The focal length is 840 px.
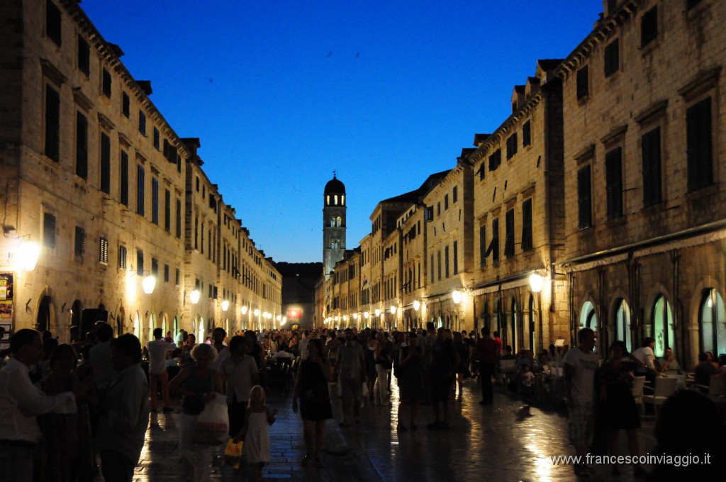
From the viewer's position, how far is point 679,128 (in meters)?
18.5

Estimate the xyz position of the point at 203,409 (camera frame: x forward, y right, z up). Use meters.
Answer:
(8.53, -1.63, -1.72)

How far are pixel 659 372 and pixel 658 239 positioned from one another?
3.62 m

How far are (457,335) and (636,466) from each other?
11607 millimetres

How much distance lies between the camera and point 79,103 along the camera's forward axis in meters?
23.1

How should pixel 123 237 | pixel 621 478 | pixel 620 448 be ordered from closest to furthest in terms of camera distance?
pixel 621 478 → pixel 620 448 → pixel 123 237

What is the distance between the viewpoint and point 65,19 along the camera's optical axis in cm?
2188

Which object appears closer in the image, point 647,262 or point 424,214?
point 647,262

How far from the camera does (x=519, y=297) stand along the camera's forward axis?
31828 mm

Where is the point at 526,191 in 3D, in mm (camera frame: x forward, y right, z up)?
(30828, 6026, 1817)

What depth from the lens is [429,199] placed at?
172ft

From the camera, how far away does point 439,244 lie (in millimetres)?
48750

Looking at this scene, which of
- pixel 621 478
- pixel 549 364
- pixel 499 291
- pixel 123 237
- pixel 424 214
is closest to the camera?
pixel 621 478

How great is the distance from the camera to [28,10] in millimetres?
18984

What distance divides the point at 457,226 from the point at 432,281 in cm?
890

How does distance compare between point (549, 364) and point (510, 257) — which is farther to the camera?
point (510, 257)

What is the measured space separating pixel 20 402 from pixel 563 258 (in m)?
23.6

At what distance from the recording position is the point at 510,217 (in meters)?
33.4

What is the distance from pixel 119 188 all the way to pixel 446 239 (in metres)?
22.3

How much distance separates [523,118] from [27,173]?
1872cm

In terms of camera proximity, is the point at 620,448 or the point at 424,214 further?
the point at 424,214

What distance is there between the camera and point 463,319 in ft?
135

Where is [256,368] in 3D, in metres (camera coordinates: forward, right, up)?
(11.19, -1.43, -1.70)
